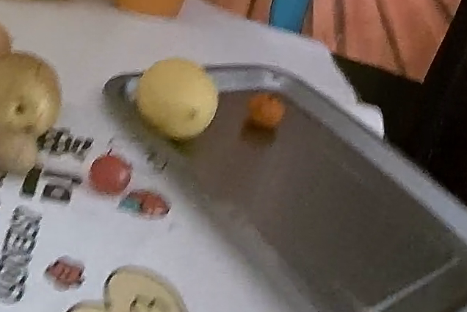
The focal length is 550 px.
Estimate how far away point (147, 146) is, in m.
0.37
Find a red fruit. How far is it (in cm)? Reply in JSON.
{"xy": [111, 174], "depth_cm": 31.2}
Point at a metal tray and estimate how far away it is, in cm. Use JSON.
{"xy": [342, 209], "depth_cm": 35.9}
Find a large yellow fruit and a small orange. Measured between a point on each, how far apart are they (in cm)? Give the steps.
Large yellow fruit: at (177, 98), depth ≈ 35.6 cm
Small orange: at (265, 110), depth ≈ 41.8 cm
Difference across the image ≈ 7.2 cm
Depth difference = 41.8 − 35.6 = 6.2 cm
Total distance = √(difference across the image² + depth difference²) = √(7.2² + 6.2²) = 9.5 cm
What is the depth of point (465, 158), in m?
1.00
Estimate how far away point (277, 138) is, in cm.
41.8
